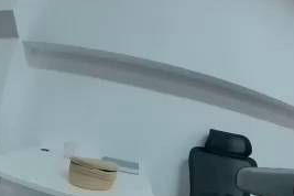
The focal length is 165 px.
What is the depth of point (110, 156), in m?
1.17
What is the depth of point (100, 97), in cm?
117.7
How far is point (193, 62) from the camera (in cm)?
104.6
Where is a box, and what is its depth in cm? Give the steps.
Location: (93, 172)
Edges: (69, 172), (115, 176)
Apparent span = √((115 - 69)² + (176 - 172)²) = 46 px
True span ≈ 19.3 cm
Depth = focal length · true span / apparent span = 165 · 19.3 / 46 = 69.2 cm
